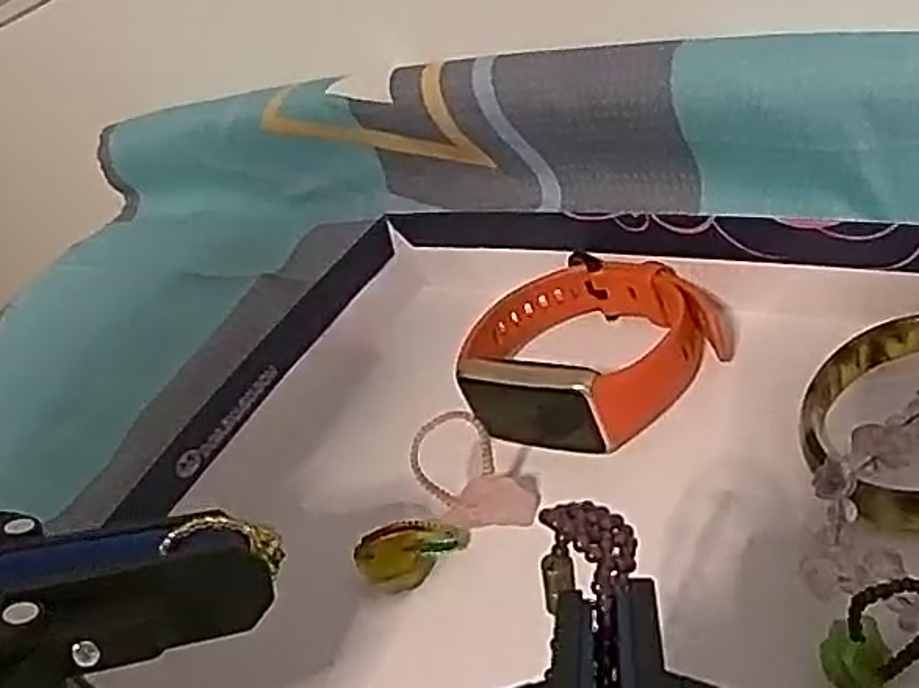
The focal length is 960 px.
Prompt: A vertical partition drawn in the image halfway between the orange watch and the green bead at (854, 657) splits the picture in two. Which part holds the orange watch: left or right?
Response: left

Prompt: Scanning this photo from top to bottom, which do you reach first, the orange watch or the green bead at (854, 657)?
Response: the orange watch

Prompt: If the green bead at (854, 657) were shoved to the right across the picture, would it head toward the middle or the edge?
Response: the edge

